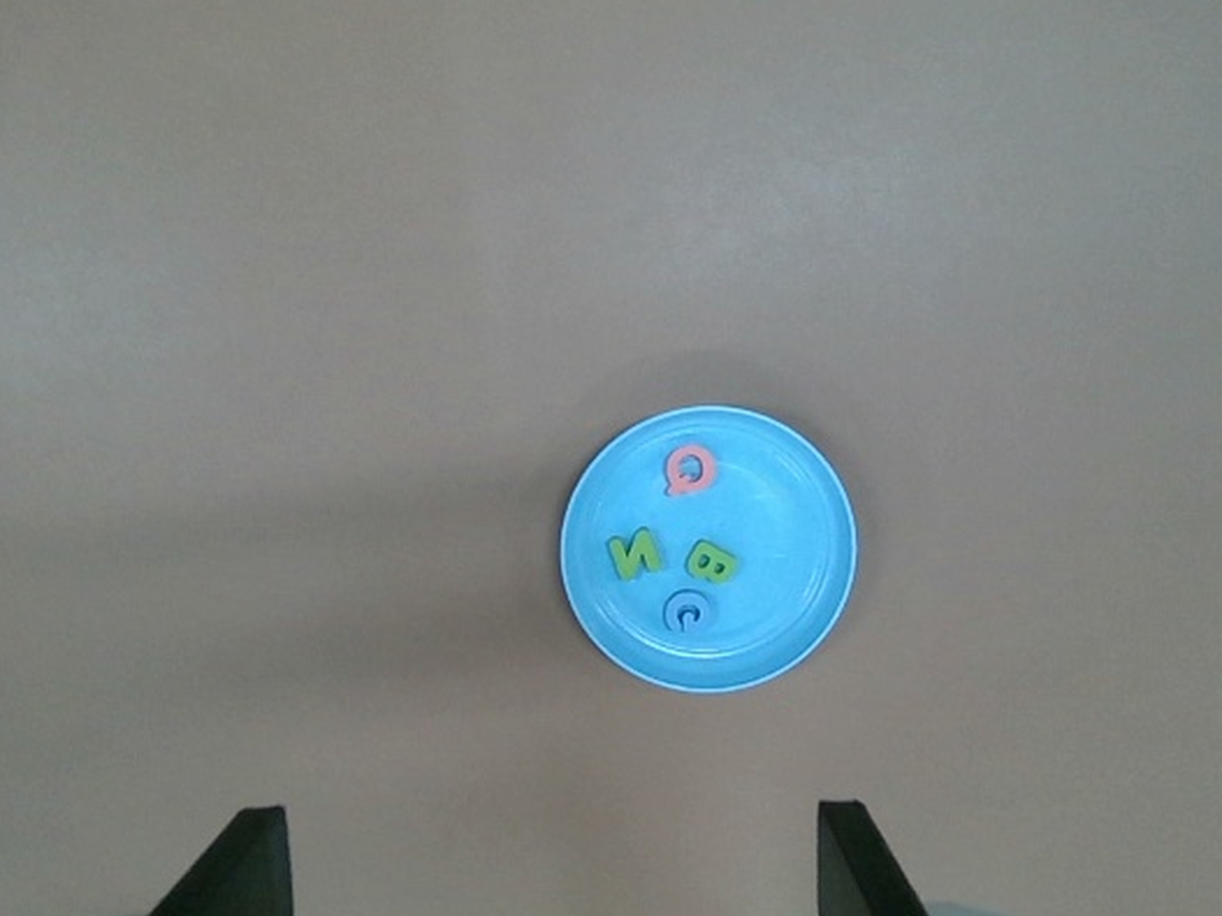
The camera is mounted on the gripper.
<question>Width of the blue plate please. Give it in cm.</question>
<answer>19.9 cm</answer>
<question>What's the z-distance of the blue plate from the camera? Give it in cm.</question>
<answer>62.1 cm</answer>
